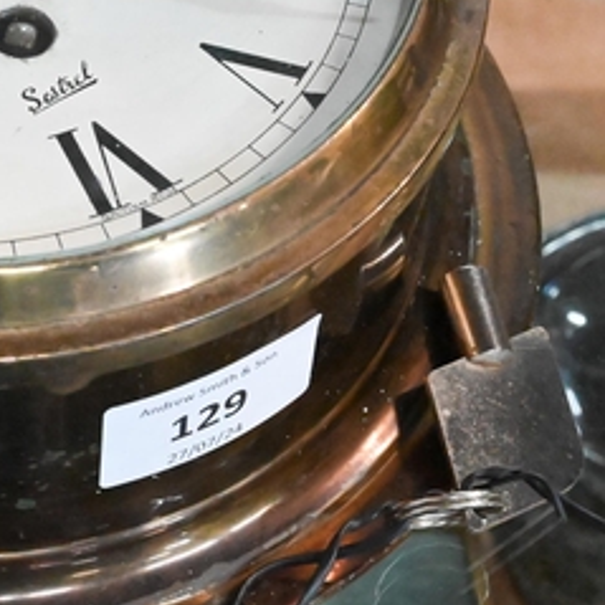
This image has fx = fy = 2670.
Query: How far is the small white sticker at (x=206, y=411) from where the picture was taken, in meters?
Result: About 0.463 m.
Query: Estimate the actual length of the small white sticker at (x=206, y=411). Measure in meters.
Result: About 0.042 m.
